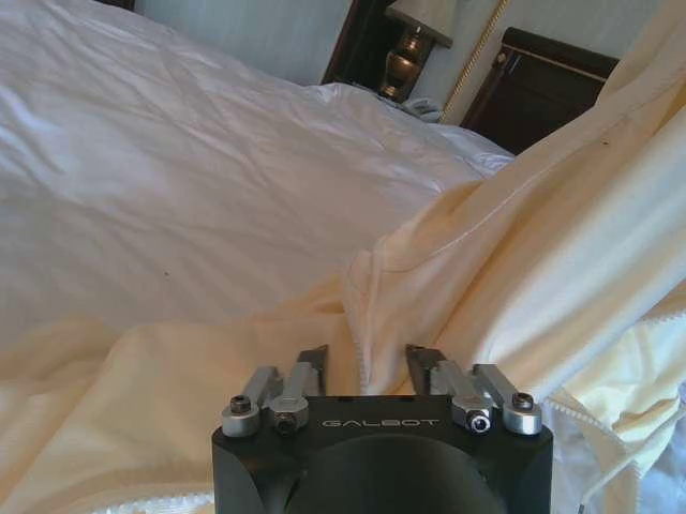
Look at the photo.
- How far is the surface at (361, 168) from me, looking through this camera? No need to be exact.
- 0.9 metres.
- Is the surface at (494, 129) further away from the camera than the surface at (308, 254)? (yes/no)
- Yes.
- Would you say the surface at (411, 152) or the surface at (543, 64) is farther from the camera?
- The surface at (543, 64).
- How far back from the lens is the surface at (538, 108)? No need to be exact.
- 2.0 metres.
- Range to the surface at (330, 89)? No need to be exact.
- 1.7 metres.
